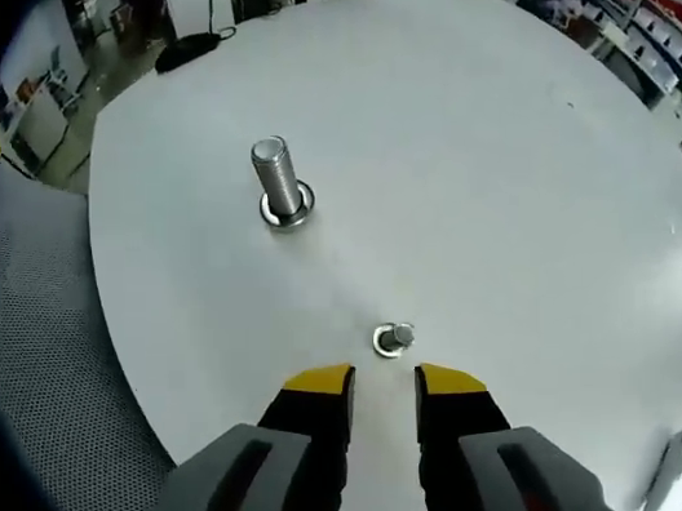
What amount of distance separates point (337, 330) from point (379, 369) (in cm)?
3.4

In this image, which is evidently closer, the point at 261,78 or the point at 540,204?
the point at 540,204

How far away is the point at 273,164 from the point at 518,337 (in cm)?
18.6

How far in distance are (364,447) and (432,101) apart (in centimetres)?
29.8

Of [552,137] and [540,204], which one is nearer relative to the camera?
[540,204]

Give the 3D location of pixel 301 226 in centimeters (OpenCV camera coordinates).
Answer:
(-2.7, -2.0, 18.5)

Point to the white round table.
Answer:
(496, 169)

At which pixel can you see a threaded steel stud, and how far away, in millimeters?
(273, 173), 134 millimeters

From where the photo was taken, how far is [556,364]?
14.2 centimetres

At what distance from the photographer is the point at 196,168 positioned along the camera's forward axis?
0.21 m

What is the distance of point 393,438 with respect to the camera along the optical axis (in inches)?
5.32

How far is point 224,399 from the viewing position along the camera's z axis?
146 millimetres

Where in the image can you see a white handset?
(678, 453)

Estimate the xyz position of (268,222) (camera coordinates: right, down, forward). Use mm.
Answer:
(-48, -21, 174)

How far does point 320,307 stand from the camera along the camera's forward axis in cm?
16.6

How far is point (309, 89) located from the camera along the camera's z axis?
0.24 metres

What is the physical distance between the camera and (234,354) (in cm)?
15.6

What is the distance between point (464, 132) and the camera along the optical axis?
0.22 meters

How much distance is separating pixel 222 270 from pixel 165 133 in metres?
0.19

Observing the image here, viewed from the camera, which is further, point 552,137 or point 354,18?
point 354,18
